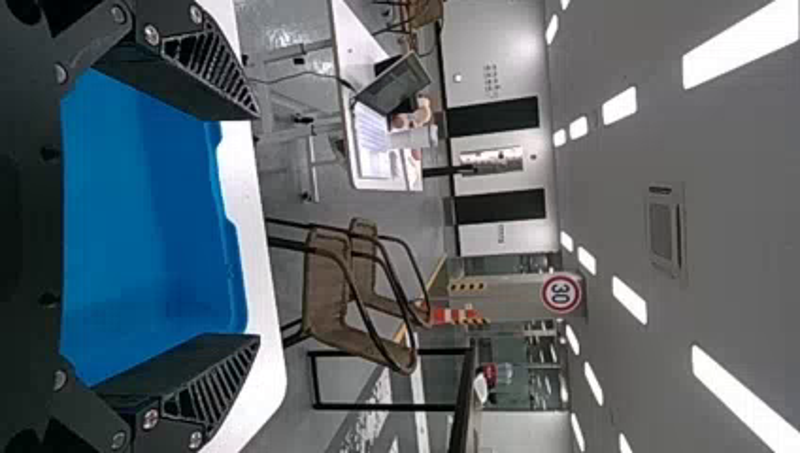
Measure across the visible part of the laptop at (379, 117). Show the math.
True size ≈ 37.4 cm
Opposite edges: (358, 171), (405, 56)
Size in pixels = √((405 − 358)² + (171 − 56)²) = 124 px
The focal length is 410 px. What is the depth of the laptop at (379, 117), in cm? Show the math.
Depth = focal length × true size / size in pixels = 410 × 37.4 / 124 = 123.7 cm
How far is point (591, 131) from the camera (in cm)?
653.5
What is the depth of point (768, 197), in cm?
252.2
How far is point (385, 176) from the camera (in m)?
1.560
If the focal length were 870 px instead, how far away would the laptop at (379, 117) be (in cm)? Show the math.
Depth = focal length × true size / size in pixels = 870 × 37.4 / 124 = 262.4 cm
